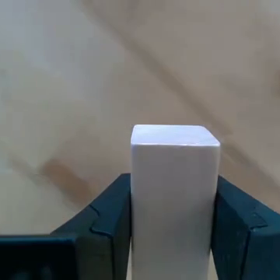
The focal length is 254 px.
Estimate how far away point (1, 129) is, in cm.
13.3
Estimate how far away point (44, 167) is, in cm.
13.7
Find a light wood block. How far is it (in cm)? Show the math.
Pixel: (175, 179)
Edge pixels: (132, 202), (213, 202)
Span in pixels = 213 - 132 = 81 px
True span ≈ 2.7 cm
Depth = focal length · true span / span in pixels = 254 · 2.7 / 81 = 8.5 cm
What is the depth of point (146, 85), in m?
0.131
